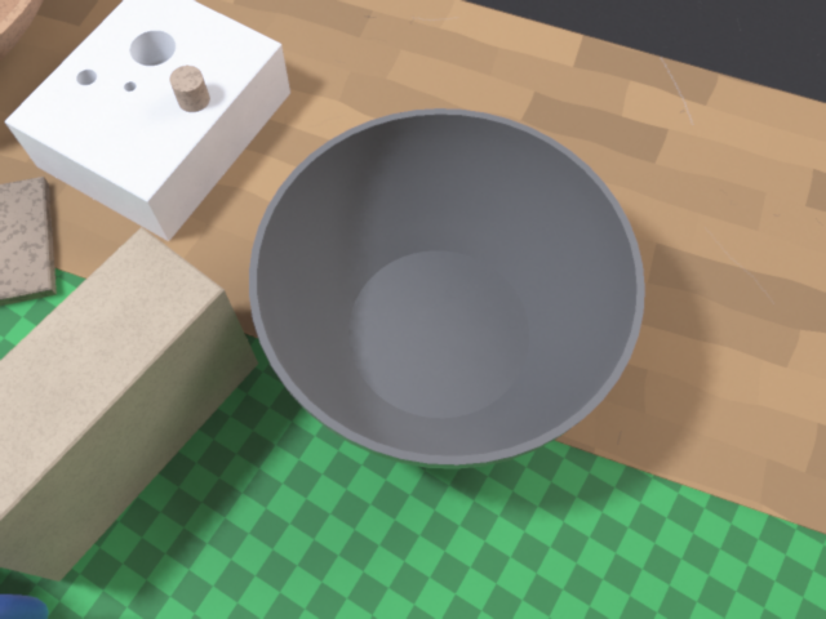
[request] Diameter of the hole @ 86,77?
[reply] 9 mm
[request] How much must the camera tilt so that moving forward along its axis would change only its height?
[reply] 24 deg
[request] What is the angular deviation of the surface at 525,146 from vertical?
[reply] 7 deg
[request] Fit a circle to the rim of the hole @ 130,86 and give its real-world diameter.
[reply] 6 mm
